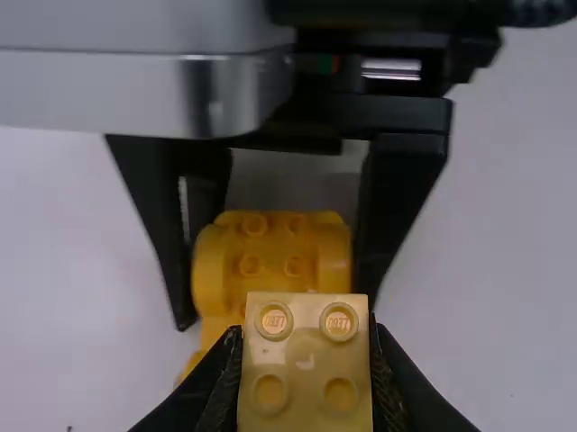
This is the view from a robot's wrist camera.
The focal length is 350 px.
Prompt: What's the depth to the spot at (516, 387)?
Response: It's 5.1in away.

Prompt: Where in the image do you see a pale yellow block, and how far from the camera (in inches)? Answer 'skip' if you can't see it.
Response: (306, 358), 3.4in

